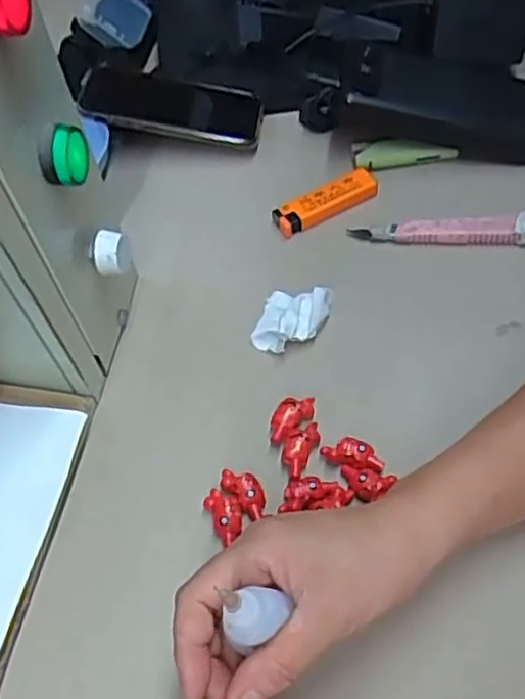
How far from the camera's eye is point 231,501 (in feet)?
1.288

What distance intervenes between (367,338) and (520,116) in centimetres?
22.7

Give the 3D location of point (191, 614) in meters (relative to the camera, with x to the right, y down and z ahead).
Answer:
(-0.030, 0.114, 0.283)

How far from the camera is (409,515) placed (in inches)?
12.40

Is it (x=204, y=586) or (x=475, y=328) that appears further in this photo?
(x=475, y=328)

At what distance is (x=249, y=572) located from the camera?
0.291 m

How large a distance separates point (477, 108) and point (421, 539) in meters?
0.367

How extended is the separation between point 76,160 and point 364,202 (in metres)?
0.236

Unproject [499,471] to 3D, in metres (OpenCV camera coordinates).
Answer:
(0.120, 0.062, 0.334)

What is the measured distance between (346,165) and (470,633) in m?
0.372

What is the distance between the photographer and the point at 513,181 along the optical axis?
0.550 meters

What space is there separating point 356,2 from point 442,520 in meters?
0.474

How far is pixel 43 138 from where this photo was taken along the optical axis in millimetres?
365

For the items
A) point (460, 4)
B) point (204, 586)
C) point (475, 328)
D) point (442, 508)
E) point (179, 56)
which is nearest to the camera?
point (204, 586)

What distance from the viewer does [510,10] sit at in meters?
0.589

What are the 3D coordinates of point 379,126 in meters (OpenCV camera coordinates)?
(0.090, -0.164, 0.543)

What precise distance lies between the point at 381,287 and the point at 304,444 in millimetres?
147

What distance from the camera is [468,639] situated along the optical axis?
0.347 metres

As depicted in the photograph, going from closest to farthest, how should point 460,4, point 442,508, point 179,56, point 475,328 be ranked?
1. point 442,508
2. point 475,328
3. point 460,4
4. point 179,56

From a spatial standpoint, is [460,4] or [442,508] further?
[460,4]

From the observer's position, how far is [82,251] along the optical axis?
1.422 feet

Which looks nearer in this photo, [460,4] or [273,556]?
[273,556]

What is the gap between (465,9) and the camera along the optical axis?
0.570 meters
